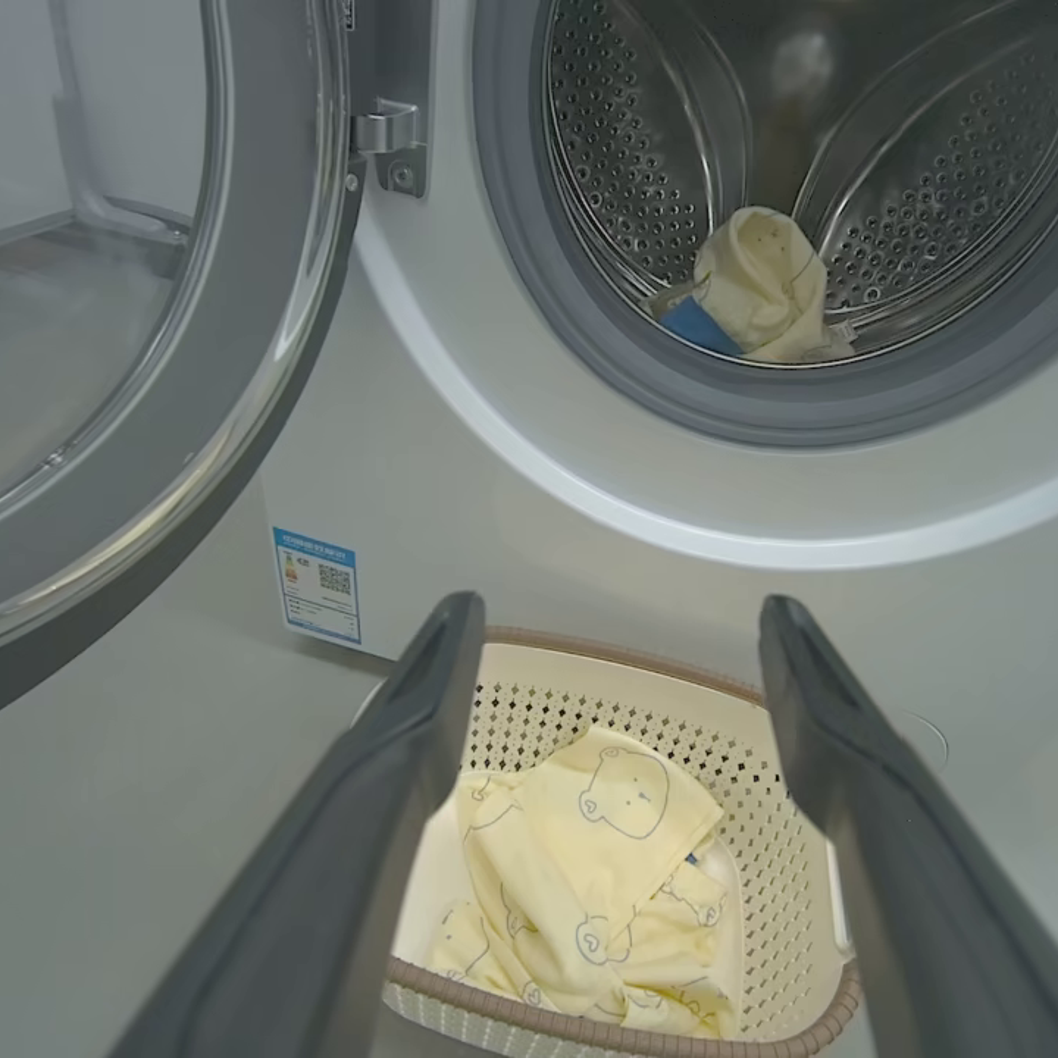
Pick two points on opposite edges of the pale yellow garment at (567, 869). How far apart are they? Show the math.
Actual size: about 18.6 cm
Edge pixels: (464, 852), (726, 896)
Size in the image = sqrt((726 - 464)^2 + (896 - 852)^2) = 266 px
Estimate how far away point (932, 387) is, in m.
0.39
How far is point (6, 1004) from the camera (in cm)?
39.6
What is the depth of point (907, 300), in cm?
44.1
